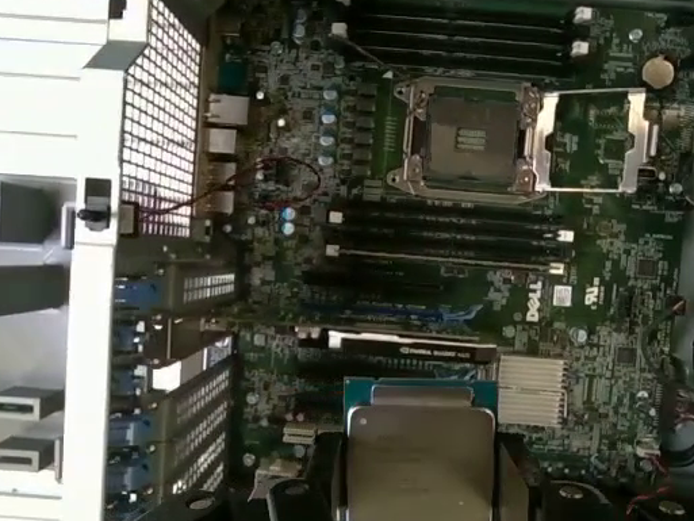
The distance from the camera to pixel x=641, y=81 is 33cm.
Pixel x=556, y=194 is at a depth of 34cm.
distance from pixel x=3, y=159 to pixel x=305, y=391 is roughly 27cm
